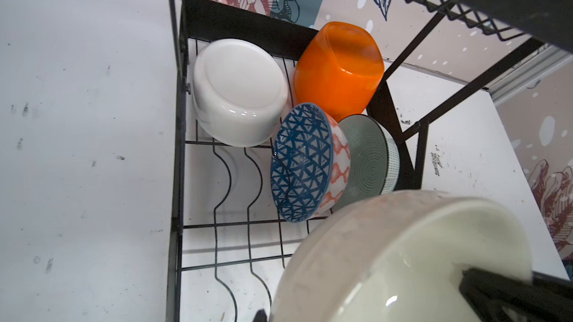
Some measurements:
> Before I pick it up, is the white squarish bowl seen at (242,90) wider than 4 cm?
yes
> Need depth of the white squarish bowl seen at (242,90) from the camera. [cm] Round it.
23
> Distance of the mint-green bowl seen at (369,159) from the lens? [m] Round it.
0.24
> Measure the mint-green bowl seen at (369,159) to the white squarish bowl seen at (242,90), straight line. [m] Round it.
0.15
